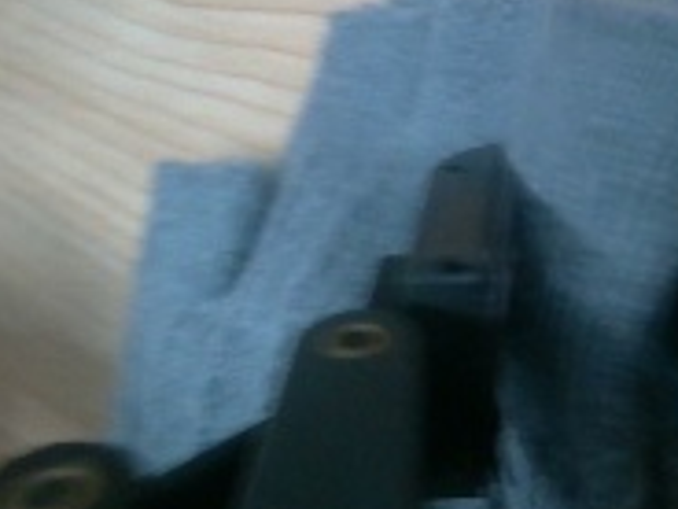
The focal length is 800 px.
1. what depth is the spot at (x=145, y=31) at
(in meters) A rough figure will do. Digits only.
0.19
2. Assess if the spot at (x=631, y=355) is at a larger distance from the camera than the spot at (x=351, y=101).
No.
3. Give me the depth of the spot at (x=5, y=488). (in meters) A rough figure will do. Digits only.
0.07
